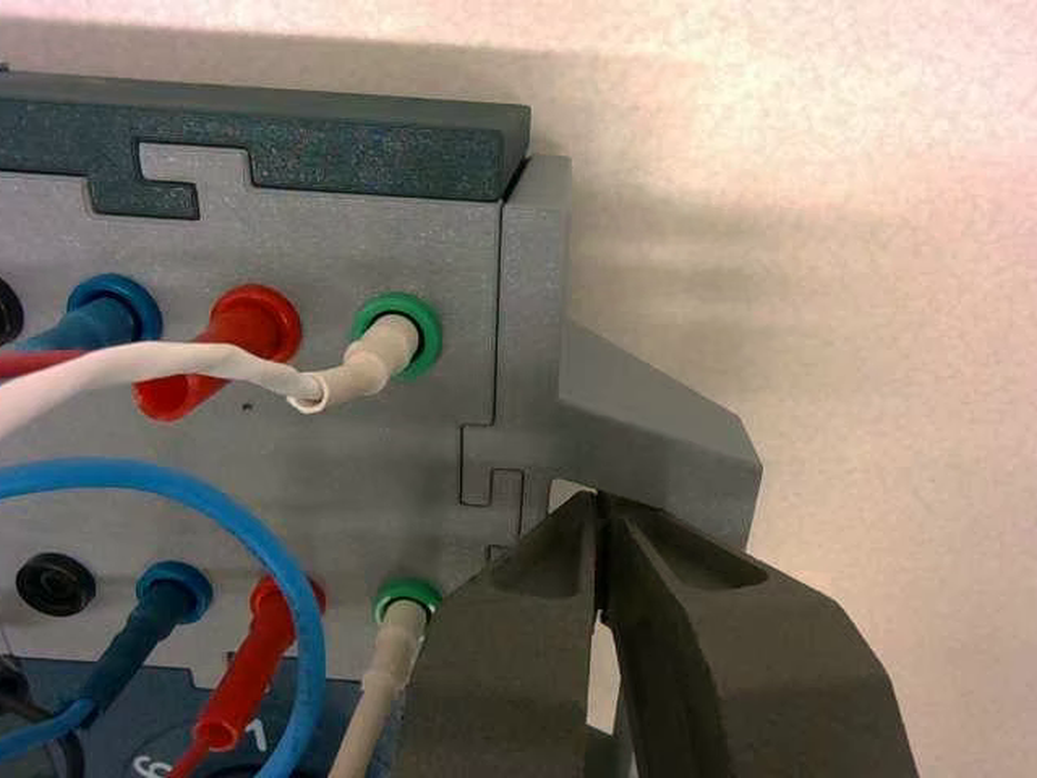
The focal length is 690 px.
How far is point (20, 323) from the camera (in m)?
0.118
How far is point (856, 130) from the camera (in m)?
0.173
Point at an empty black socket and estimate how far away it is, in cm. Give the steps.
Location: (55, 581)
Edges: (15, 585), (96, 585)
Apparent size = 96 − 15 = 81 px
Actual size ≈ 1.7 cm
Distance = focal length × actual size / apparent size = 690 × 1.7 / 81 = 14.5 cm
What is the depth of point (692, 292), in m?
0.193
